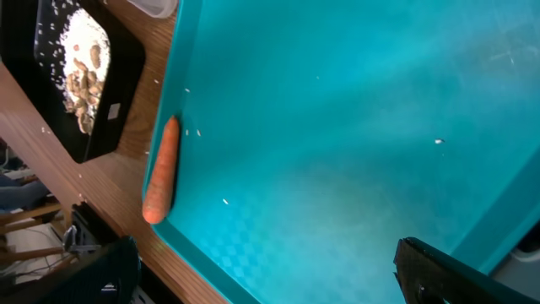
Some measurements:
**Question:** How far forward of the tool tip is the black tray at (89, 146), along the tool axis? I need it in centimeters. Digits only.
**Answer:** 23.2

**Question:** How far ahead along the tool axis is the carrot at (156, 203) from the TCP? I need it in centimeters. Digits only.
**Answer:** 18.2

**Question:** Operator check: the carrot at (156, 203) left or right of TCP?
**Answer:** left

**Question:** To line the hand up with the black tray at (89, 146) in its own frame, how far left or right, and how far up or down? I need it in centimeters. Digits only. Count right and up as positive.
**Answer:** -22.1, -6.2

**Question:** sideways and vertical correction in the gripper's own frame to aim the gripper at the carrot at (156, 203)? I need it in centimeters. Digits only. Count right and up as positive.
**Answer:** -12.6, -11.0

